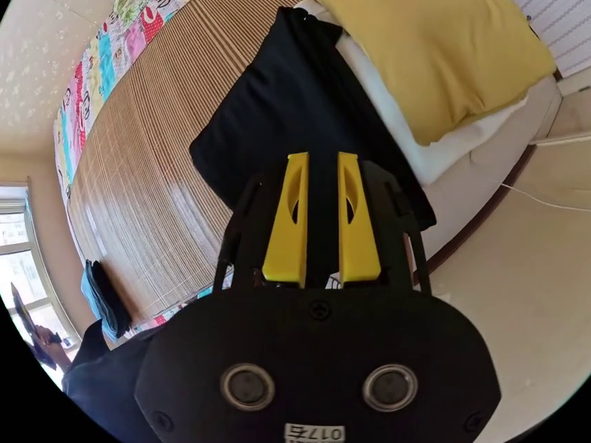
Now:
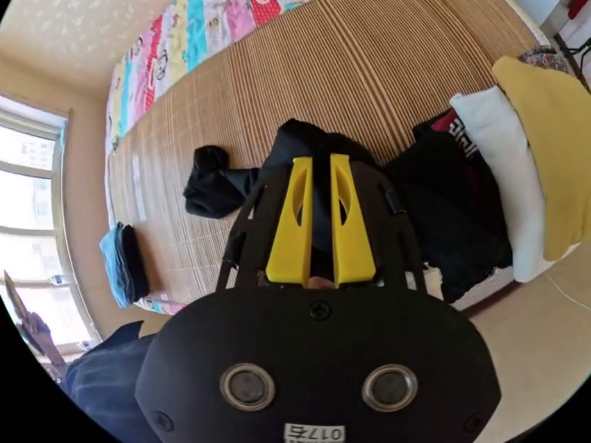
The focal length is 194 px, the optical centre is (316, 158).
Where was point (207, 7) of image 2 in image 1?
[112, 41]
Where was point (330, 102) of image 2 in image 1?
[202, 85]
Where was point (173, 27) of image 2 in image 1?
[90, 69]
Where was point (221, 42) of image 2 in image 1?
[124, 67]
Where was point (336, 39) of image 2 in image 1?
[203, 31]
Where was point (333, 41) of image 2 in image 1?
[200, 33]
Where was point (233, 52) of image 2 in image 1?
[132, 72]
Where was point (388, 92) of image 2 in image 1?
[246, 57]
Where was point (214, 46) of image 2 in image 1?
[119, 73]
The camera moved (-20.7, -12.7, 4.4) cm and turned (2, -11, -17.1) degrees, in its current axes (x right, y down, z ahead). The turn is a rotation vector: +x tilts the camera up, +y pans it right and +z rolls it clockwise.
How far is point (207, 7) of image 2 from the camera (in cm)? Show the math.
Match in image 1: (112, 41)
Lens distortion: too large to triangulate
Estimated depth ≈ 81.6 cm
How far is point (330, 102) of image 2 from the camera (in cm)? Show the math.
Match in image 1: (202, 85)
Lens distortion: too large to triangulate
Estimated depth ≈ 52.6 cm
